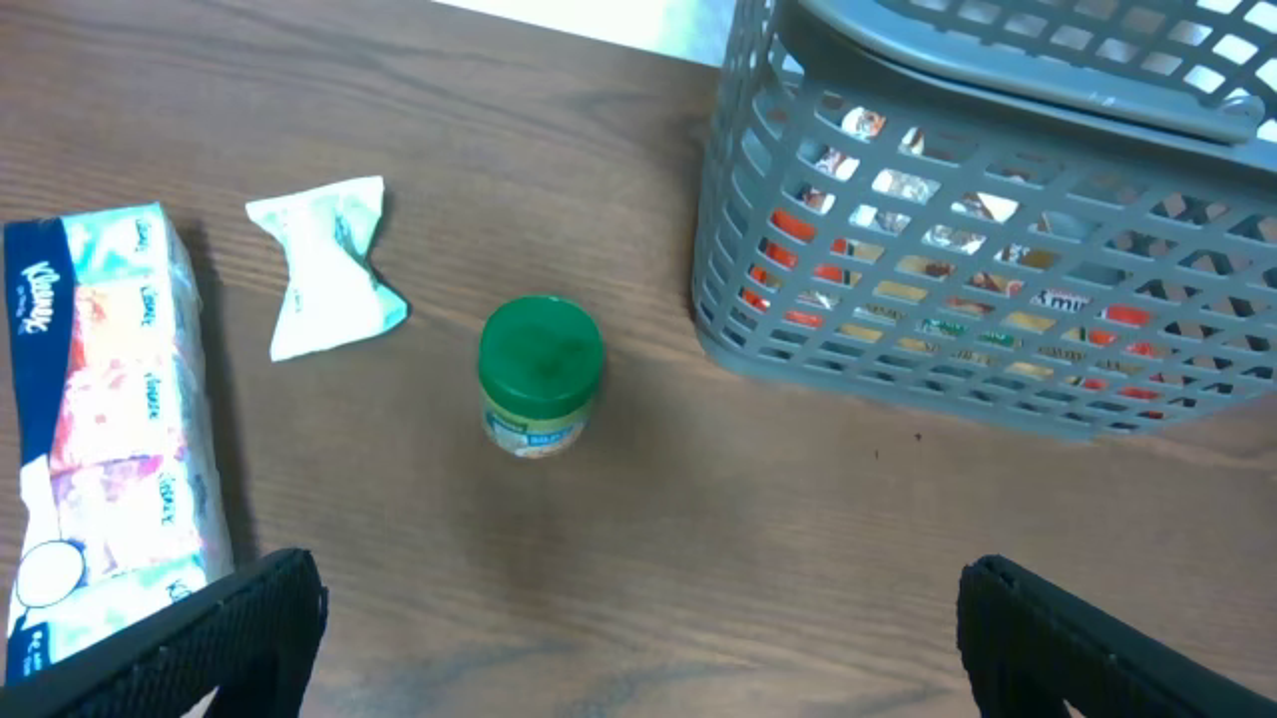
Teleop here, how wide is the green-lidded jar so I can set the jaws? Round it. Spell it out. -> six centimetres
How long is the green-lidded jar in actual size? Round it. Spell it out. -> ten centimetres
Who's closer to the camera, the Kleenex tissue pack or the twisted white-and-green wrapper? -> the Kleenex tissue pack
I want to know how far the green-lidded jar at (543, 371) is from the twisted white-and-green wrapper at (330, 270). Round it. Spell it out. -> fifteen centimetres
